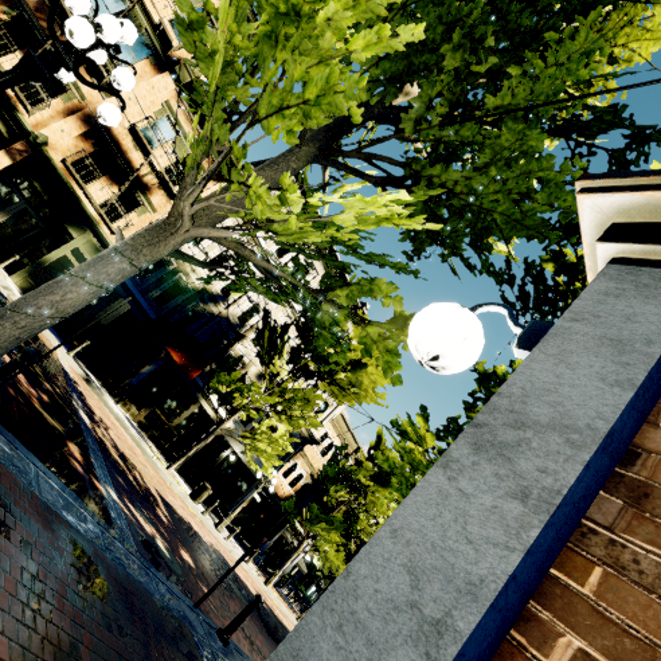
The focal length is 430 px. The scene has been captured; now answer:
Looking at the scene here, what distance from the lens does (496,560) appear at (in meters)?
1.02

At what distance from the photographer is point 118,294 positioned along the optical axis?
18.8m

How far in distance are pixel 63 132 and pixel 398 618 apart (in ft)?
64.8

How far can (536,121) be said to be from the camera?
3.79m

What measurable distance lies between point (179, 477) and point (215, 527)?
332 centimetres

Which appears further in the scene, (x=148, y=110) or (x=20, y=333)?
(x=148, y=110)

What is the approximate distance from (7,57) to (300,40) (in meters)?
18.8

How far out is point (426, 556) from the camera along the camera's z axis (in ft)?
3.56

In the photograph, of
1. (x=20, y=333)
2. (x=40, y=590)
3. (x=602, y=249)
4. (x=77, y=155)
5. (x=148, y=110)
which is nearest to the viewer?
(x=602, y=249)

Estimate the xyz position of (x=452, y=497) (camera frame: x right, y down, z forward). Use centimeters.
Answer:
(31, 43, 118)

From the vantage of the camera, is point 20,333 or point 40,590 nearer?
point 20,333

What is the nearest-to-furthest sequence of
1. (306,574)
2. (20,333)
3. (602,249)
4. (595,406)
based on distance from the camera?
(595,406), (602,249), (20,333), (306,574)

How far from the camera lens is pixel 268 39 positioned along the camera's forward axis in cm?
221

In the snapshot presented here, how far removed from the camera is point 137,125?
679 inches

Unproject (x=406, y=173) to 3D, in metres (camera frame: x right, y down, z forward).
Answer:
(0.77, -1.63, 4.44)

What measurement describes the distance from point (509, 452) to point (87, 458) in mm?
9034

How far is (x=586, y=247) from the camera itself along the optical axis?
6.28 ft

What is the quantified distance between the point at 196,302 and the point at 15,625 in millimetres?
19132

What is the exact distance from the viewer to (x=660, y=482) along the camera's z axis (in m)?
1.18

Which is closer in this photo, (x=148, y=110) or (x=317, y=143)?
(x=317, y=143)

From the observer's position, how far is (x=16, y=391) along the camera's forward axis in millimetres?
7011

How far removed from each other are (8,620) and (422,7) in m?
5.69

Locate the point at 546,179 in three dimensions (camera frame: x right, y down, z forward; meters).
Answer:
(2.05, -1.47, 4.24)
